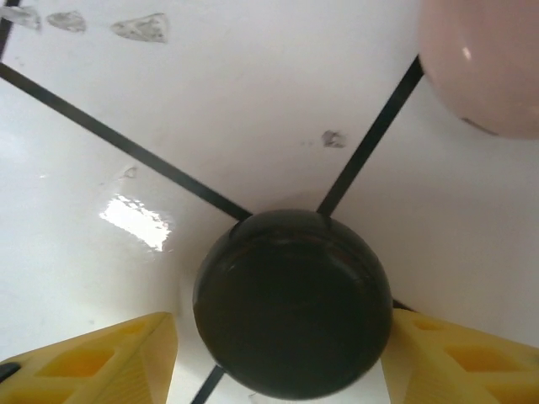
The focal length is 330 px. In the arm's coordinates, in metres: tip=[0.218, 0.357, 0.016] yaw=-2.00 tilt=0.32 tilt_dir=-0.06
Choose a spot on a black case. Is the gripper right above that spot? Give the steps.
Black case: pixel (290, 303)
Going straight down, the gripper lands at: (276, 328)
Gap right in the image ≈ 0.005 m
Gap up in the image ≈ 0.015 m
Image right, in the arm's axes = (cos(yaw), sin(yaw)) = (cos(-2.00), sin(-2.00)) = (-0.416, -0.909)
Image up, in the arm's axes = (-sin(yaw), cos(yaw)) = (0.909, -0.416)
Move = gap right × image right + gap up × image up = 0.005 × (-0.416, -0.909) + 0.015 × (0.909, -0.416) = (0.012, -0.011) m
New position = tip + move = (0.218, 0.357) + (0.012, -0.011) = (0.230, 0.346) m
Length of the move = √(0.012² + (-0.011)²) = 0.016 m
Lined up (within 0.02 m)? 0.016 < 0.02, so yes
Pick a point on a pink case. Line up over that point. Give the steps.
Pink case: pixel (488, 67)
Going straight down, the gripper lands at: (276, 328)
Gap right in the image ≈ 0.042 m
Gap up in the image ≈ 0.064 m
Image right, in the arm's axes = (cos(yaw), sin(yaw)) = (cos(-2.00), sin(-2.00)) = (-0.416, -0.909)
Image up, in the arm's axes = (-sin(yaw), cos(yaw)) = (0.909, -0.416)
Move = gap right × image right + gap up × image up = 0.042 × (-0.416, -0.909) + 0.064 × (0.909, -0.416) = (0.041, -0.065) m
New position = tip + move = (0.218, 0.357) + (0.041, -0.065) = (0.259, 0.292) m
Length of the move = √(0.041² + (-0.065)²) = 0.077 m
Lined up before moving (within 0.02 m)? 0.077 ≥ 0.02, so no
